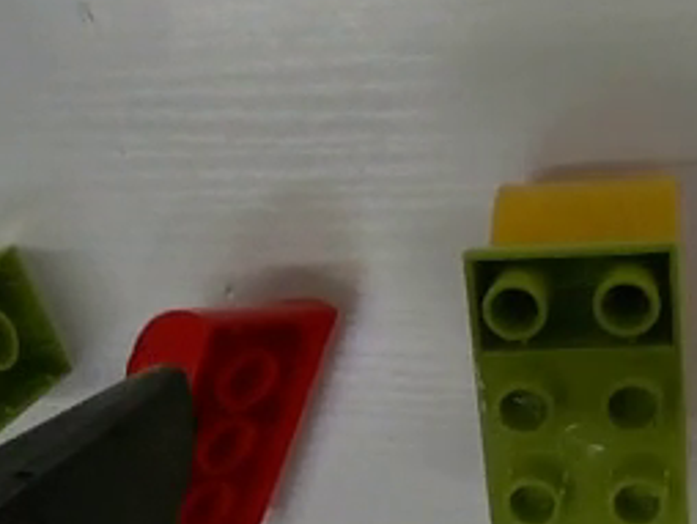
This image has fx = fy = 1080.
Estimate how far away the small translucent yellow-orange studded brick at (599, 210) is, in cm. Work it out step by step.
Actual span ≈ 3.0 cm
Opposite edges: (494, 213), (675, 209)
Span in the image = √((675 − 494)² + (213 − 209)²) = 181 px
Depth = focal length × actual span / span in the image = 1080 × 3.0 / 181 = 17.9 cm
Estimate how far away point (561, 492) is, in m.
0.163
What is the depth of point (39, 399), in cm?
24.3
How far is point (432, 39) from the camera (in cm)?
20.5
